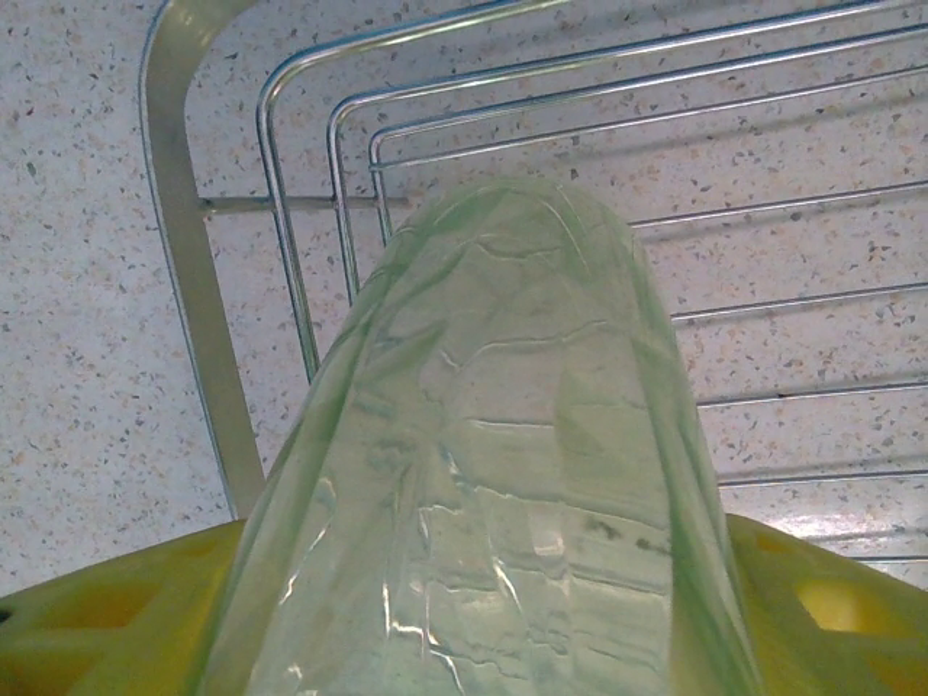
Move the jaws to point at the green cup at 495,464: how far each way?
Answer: Slide 3 mm right and 28 mm up.
